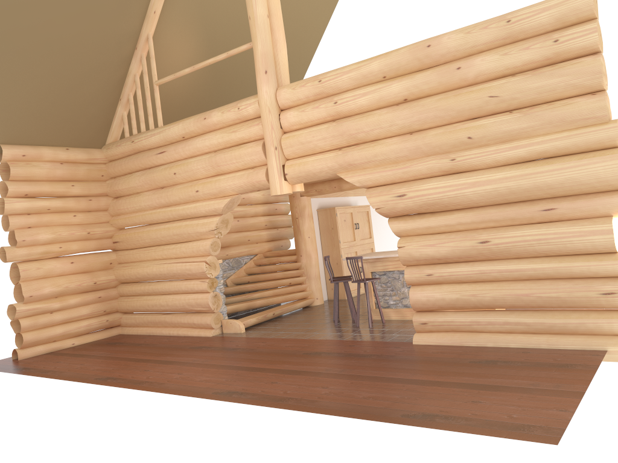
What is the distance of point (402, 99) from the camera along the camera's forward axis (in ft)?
26.9

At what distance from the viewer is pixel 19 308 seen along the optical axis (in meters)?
10.8

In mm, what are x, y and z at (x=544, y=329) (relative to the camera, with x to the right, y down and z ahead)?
(3114, 1296, 7073)

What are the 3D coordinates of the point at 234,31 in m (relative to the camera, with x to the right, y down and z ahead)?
(-1.87, -5.05, 13.46)

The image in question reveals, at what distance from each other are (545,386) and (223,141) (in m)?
7.14

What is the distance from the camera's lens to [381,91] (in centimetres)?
830

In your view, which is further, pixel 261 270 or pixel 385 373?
pixel 261 270

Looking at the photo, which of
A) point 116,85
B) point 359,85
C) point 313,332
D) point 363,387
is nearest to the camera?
point 363,387

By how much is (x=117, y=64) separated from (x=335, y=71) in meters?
5.54

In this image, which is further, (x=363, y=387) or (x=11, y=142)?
(x=11, y=142)

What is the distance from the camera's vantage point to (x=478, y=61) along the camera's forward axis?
7.39m

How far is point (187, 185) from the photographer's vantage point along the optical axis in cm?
1097

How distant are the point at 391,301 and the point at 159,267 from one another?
5.01 meters

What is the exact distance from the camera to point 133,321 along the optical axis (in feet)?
40.6

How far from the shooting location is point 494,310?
7.56 meters

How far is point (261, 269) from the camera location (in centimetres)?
1355

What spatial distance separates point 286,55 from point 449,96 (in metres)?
3.57

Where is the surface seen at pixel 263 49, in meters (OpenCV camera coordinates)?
(-0.81, -3.23, 9.46)

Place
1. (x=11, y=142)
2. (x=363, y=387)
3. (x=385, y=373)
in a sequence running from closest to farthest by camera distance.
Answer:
(x=363, y=387)
(x=385, y=373)
(x=11, y=142)

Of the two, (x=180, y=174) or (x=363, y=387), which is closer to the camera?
(x=363, y=387)

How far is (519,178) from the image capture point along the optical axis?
23.2 feet

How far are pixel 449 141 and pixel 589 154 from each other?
1.81 metres

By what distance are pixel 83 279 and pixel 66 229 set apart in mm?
1159
